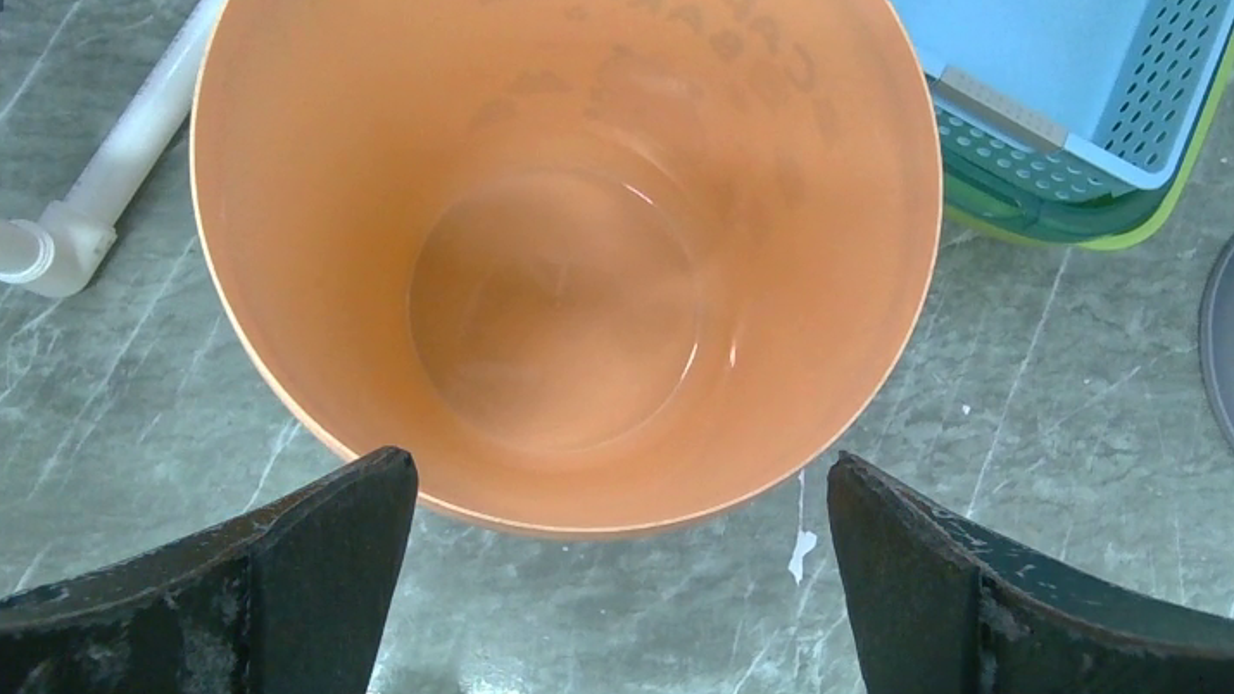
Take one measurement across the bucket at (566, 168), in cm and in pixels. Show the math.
Real size: about 22.8 cm
Edges: (206, 246), (936, 246)
Apparent size = 936 - 206 = 730 px
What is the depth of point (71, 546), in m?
0.411
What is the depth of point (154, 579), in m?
0.082
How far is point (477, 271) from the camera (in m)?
0.462
